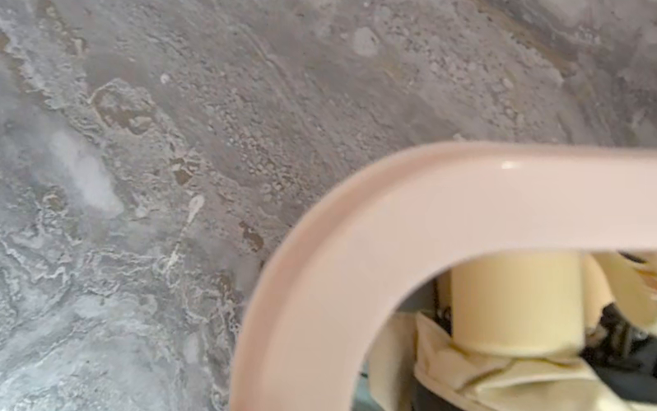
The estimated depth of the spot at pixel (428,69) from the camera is 22 centimeters.
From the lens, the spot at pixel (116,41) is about 19 centimeters away.
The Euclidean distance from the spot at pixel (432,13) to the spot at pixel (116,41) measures 12 centimeters.
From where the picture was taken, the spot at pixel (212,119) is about 20 centimeters away.
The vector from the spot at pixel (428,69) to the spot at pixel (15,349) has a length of 18 centimeters.
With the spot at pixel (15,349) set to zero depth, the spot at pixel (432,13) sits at 4 centimeters.
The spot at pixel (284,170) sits 21 centimeters from the camera.
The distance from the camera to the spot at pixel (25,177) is 18 centimeters.
